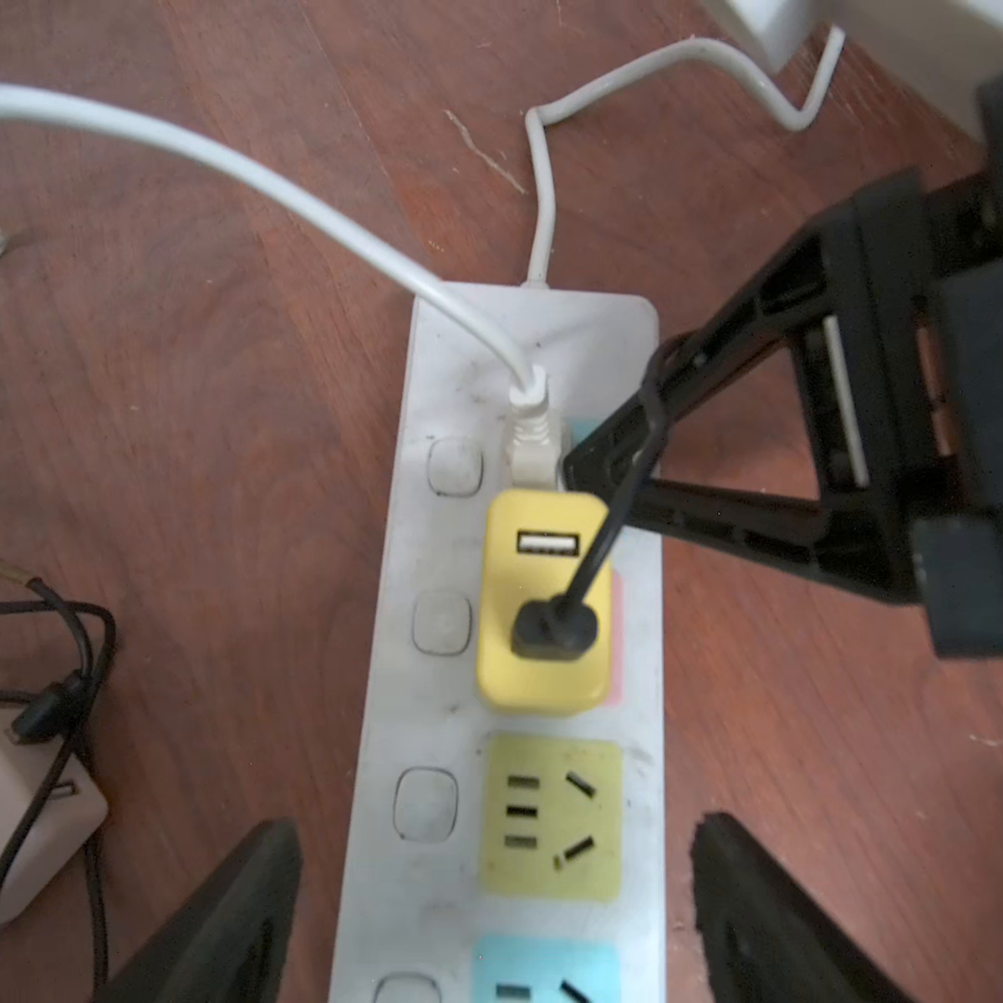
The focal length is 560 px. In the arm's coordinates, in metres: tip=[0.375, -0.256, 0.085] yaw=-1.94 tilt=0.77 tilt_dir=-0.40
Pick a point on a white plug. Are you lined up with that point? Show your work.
White plug: at (531, 424)
Spot straight below the gripper: (500, 781)
Gap right in the image ≈ 0.007 m
Gap up in the image ≈ 0.081 m
Image right, in the arm's axes = (cos(yaw), sin(yaw)) = (cos(-1.94), sin(-1.94)) = (-0.361, -0.933)
Image up, in the arm's axes = (-sin(yaw), cos(yaw)) = (0.933, -0.361)
Move = gap right × image right + gap up × image up = 0.007 × (-0.361, -0.933) + 0.081 × (0.933, -0.361) = (0.073, -0.036) m
New position = tip + move = (0.375, -0.256) + (0.073, -0.036) = (0.448, -0.292) m
Distance to move = √(0.073² + (-0.036)²) = 0.081 m
Lined up (within 0.02 m)? 0.081 ≥ 0.02, so no
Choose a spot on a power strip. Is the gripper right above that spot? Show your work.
Power strip: at (430, 712)
Spot straight below the gripper: (500, 781)
Gap right in the image ≈ -0.017 m
Gap up in the image ≈ 0.015 m
Image right, in the arm's axes = (cos(yaw), sin(yaw)) = (cos(-1.94), sin(-1.94)) = (-0.361, -0.933)
Image up, in the arm's axes = (-sin(yaw), cos(yaw)) = (0.933, -0.361)
Move = gap right × image right + gap up × image up = -0.017 × (-0.361, -0.933) + 0.015 × (0.933, -0.361) = (0.020, 0.010) m
New position = tip + move = (0.375, -0.256) + (0.020, 0.010) = (0.395, -0.246) m
Distance to move = √(0.020² + 0.010²) = 0.022 m
Lined up (within 0.02 m)? 0.022 ≥ 0.02, so no
